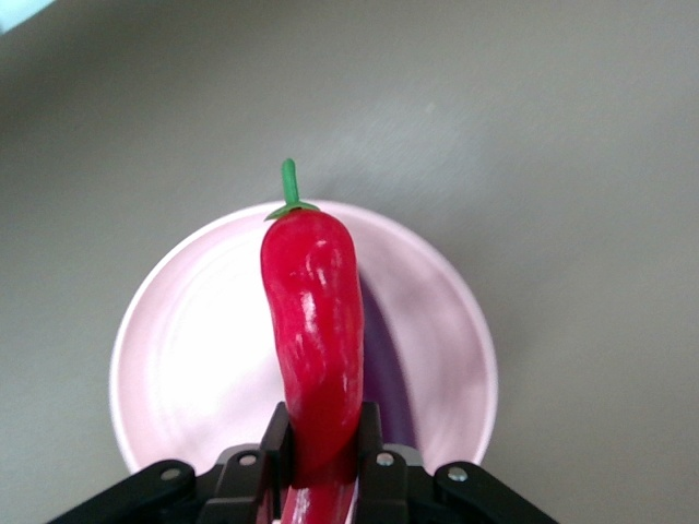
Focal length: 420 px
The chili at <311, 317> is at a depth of 13 cm.
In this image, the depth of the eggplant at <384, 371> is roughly 23 cm.
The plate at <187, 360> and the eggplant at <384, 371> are 11 cm apart.
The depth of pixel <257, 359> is 24 cm.
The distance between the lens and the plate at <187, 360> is 23 cm.
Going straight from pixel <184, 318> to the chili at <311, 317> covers 13 cm.
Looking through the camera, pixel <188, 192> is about 23 cm away.
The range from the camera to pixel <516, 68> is 23 cm.
